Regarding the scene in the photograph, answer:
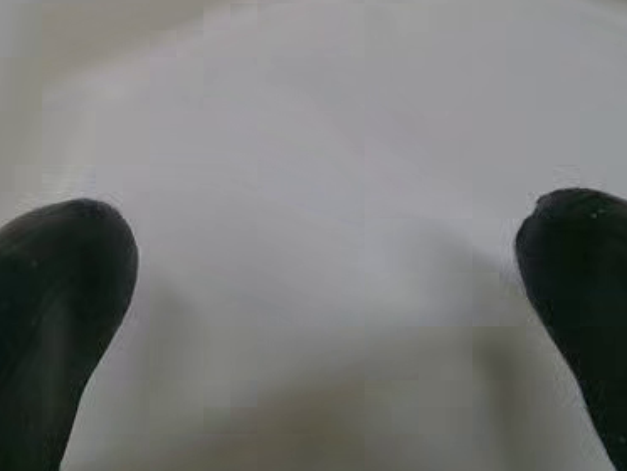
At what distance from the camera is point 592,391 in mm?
89

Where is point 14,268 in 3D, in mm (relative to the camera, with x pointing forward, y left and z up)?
(72, 32, -4)

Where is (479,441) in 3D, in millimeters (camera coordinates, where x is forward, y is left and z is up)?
(122, -28, -35)

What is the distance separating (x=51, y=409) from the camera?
0.073 m

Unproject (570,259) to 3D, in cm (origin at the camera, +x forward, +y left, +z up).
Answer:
(9.2, -3.3, -0.3)

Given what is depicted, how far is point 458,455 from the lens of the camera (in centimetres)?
12.2

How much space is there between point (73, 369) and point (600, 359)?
6.3cm

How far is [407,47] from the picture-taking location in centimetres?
17.7

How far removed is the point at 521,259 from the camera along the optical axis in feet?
0.352

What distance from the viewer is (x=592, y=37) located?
0.549 feet

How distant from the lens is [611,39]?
0.544 feet

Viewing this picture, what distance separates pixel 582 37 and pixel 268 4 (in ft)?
0.274

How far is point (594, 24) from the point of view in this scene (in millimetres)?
169

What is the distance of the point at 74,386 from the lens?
80mm
